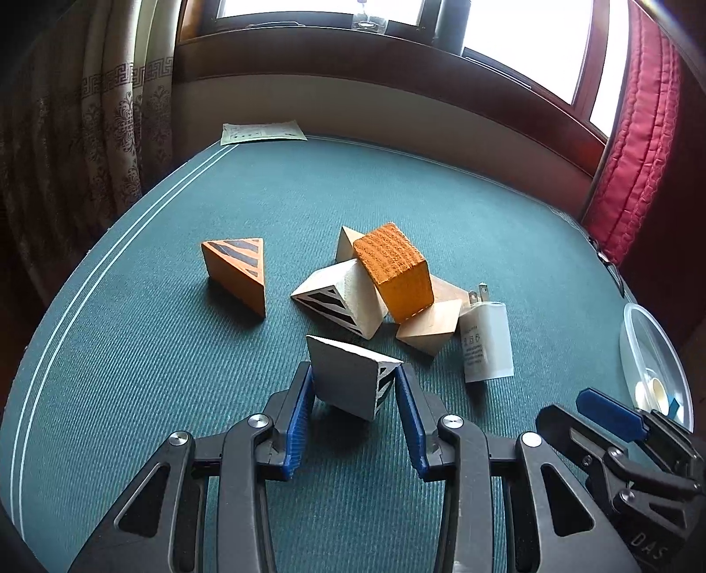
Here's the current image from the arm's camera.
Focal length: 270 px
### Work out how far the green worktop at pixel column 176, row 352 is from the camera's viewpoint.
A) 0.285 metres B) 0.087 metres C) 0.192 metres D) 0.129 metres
D)

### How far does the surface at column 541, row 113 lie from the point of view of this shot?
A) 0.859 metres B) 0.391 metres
B)

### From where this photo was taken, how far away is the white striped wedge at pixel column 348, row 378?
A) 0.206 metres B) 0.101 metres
B)

